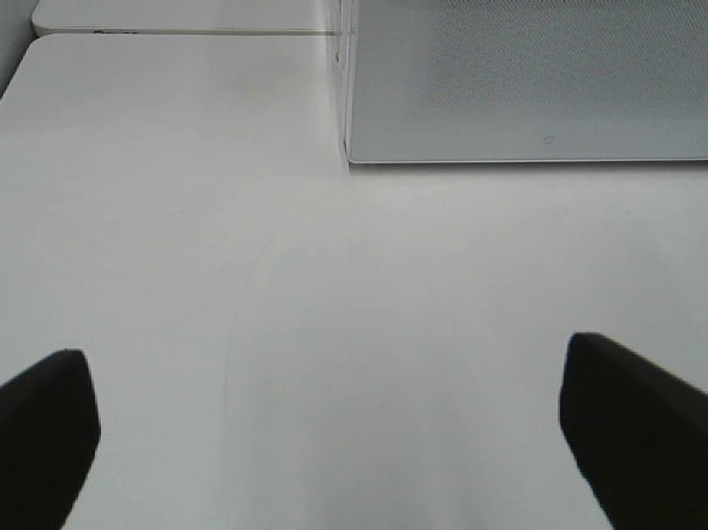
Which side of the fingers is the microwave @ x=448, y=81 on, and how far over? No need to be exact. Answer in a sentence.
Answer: For the fingers to line up with the microwave, the hand should shift 10 centimetres right.
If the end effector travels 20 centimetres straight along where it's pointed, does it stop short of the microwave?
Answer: Yes
